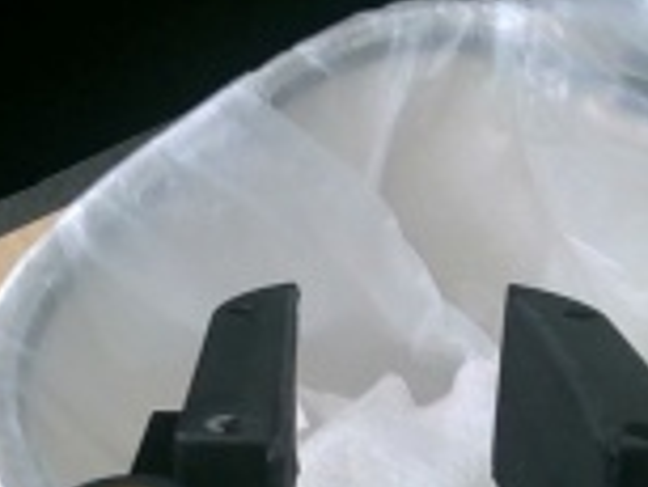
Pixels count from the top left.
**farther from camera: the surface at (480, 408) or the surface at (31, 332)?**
the surface at (480, 408)

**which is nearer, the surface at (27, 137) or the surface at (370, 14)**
the surface at (370, 14)

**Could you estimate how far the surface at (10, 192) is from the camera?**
139.2cm

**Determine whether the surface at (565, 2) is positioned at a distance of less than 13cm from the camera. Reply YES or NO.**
NO

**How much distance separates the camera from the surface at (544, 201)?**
28.9cm

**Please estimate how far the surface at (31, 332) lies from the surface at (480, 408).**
14.1cm

